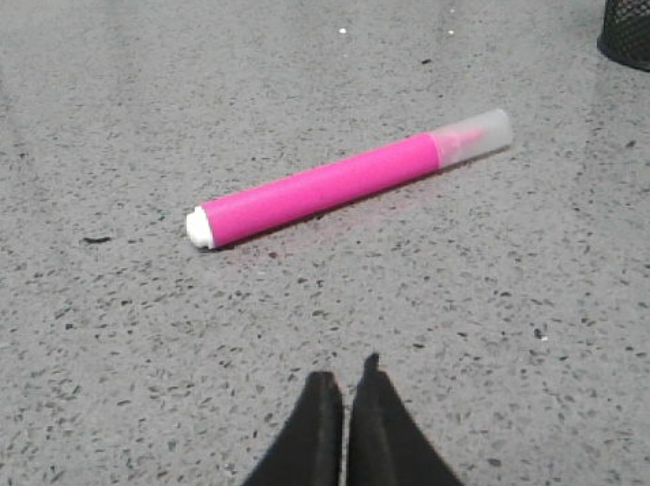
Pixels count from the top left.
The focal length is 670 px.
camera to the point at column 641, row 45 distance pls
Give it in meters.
Depth: 0.320 metres.
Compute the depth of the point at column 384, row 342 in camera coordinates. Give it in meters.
It's roughly 0.189 metres from the lens.
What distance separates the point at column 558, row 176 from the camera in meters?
Somewhere near 0.249 metres.
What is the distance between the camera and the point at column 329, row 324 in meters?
Around 0.197 metres.
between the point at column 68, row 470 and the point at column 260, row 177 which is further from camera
Probably the point at column 260, row 177.
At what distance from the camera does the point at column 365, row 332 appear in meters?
The point at column 365, row 332 sits about 0.193 metres away.
